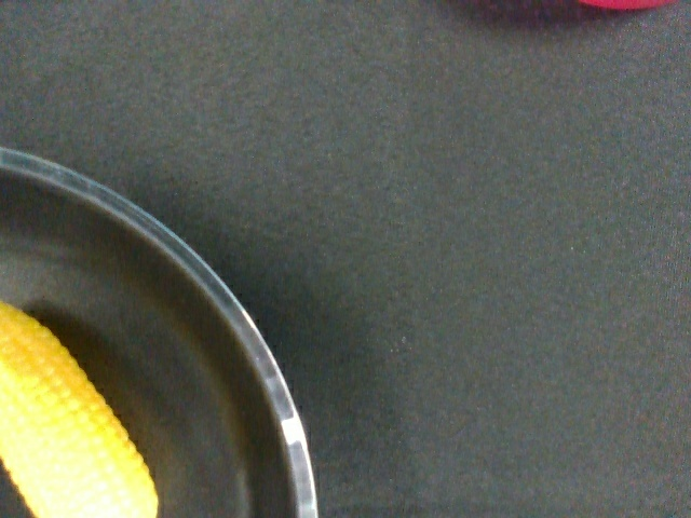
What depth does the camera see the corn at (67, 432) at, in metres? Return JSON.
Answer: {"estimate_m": 0.198}
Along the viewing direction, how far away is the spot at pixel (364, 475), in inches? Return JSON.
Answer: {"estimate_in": 8.9}
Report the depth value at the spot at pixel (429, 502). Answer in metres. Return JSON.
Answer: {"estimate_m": 0.225}
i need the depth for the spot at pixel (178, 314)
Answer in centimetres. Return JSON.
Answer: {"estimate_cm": 21.2}
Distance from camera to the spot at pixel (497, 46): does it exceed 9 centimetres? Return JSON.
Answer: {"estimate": true}
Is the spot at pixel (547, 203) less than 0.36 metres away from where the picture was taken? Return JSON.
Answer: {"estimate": true}
